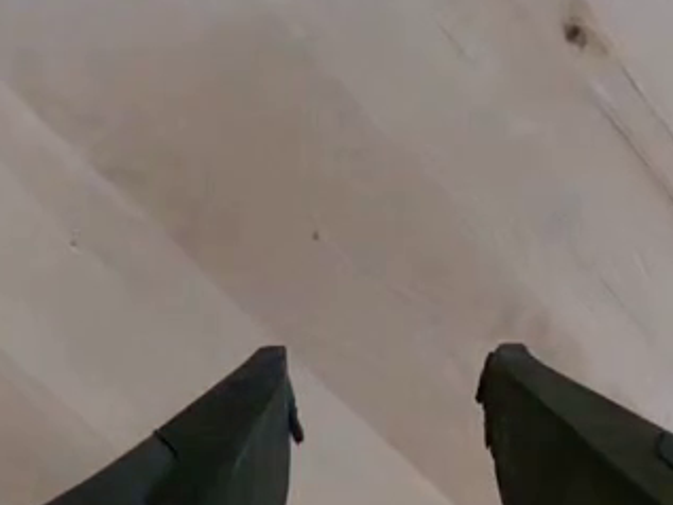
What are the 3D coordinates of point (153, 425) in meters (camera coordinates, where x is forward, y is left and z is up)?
(0.149, 0.040, -0.038)

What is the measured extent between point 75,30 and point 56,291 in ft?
0.170

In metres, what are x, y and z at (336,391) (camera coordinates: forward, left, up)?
(0.150, 0.000, -0.030)

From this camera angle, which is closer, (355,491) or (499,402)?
(499,402)

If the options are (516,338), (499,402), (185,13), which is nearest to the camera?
(499,402)

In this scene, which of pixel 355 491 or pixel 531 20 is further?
pixel 355 491

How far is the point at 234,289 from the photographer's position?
142 millimetres

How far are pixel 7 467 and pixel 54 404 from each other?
0.019 m

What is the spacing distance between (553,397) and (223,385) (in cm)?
4.1

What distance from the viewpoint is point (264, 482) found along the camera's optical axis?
0.080 m

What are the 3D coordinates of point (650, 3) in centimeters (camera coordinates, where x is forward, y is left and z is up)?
(13.2, -6.0, 4.8)

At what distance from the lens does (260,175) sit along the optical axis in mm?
137

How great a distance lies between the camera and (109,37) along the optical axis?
5.05 inches

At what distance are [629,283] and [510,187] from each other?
0.034m

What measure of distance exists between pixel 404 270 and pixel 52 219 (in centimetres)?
7.2

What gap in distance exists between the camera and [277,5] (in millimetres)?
129

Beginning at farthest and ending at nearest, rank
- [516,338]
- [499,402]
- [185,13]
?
[516,338]
[185,13]
[499,402]

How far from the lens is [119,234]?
0.138 meters

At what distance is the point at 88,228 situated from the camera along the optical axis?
13.7cm

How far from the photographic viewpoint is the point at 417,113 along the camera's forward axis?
0.444 ft

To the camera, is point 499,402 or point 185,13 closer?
point 499,402

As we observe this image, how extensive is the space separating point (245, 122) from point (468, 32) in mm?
46

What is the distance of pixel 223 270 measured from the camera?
14.1 centimetres
